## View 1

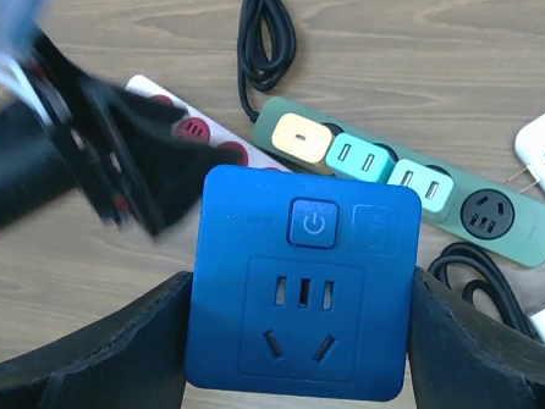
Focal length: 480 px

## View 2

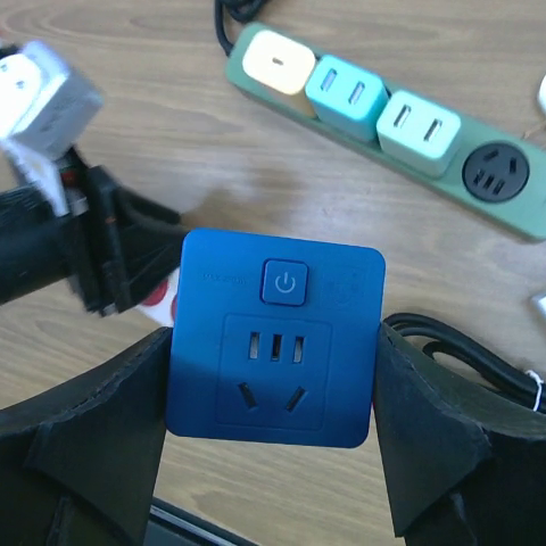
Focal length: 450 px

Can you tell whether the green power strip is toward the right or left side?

Right.

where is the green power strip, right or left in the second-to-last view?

Right.

